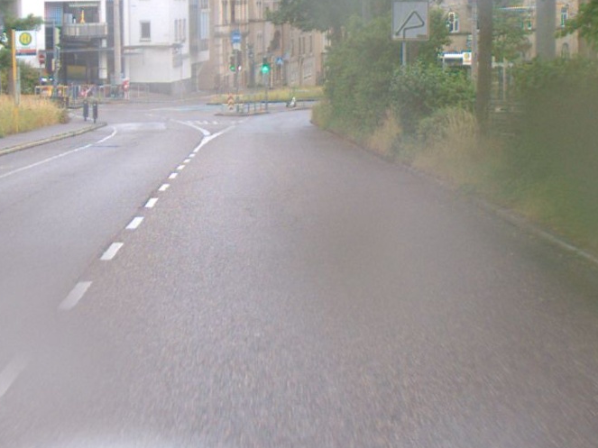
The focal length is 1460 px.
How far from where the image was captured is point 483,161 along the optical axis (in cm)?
2317

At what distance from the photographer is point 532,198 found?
16.8m

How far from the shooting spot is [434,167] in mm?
24201

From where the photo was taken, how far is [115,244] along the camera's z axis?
14379 mm

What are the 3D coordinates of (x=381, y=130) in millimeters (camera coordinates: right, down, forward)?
(1974, -2137, 34708)

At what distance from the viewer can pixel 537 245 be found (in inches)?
551

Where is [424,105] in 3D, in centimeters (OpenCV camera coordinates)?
(257, -234, 2990)

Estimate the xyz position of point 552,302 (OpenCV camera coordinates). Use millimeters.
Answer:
(1860, 539, 10799)

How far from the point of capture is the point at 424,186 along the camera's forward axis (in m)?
22.4

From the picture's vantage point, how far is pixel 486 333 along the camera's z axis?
30.6 feet

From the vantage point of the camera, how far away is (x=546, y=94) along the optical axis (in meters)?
18.5

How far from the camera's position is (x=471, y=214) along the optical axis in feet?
57.4
